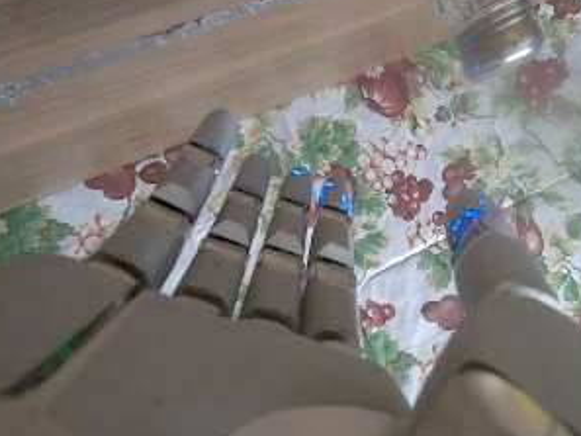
(1) Let me know the depth of the spot at pixel (36, 245). Use a full sentence.
Solution: The camera is separated from the spot at pixel (36, 245) by 49.9 centimeters.
(2) From where the camera stands, is the spot at pixel (317, 79) or the spot at pixel (538, 145) closer? Use a full sentence.
Solution: Weighing the spot at pixel (317, 79) against the spot at pixel (538, 145) for camera distance, the nearer is the spot at pixel (317, 79).
(3) From this vantage point, how far off is the spot at pixel (106, 63)? Use a full sentence.
Solution: Looking through the camera, the spot at pixel (106, 63) is about 26.3 centimeters away.
(4) Estimate the true distance between the spot at pixel (403, 120) and the spot at pixel (450, 186). Use a full sentence.
Solution: Measured in 3D, the distance from the spot at pixel (403, 120) to the spot at pixel (450, 186) is 9.9 centimeters.
(5) Quick one: depth of the spot at pixel (450, 186)? Use a full sentence.
Solution: Seen from the camera, the spot at pixel (450, 186) lies at a depth of 54.5 centimeters.
(6) Please compute the straight-line distance between the spot at pixel (380, 173) and the spot at pixel (317, 79). Use a full sentence.
Solution: The spot at pixel (380, 173) and the spot at pixel (317, 79) are 13.4 centimeters apart.
